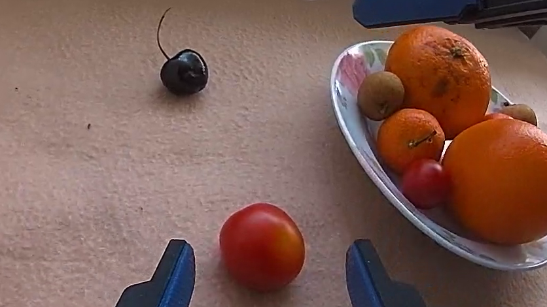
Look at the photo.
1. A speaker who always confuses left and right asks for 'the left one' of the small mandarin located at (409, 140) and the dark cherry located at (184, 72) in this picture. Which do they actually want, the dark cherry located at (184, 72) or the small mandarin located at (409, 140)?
the small mandarin
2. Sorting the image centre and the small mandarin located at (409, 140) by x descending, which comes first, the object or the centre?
the object
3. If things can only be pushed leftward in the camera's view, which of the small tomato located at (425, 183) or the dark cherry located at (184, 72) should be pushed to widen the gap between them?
the dark cherry
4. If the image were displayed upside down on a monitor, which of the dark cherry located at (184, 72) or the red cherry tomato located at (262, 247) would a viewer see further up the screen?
the red cherry tomato
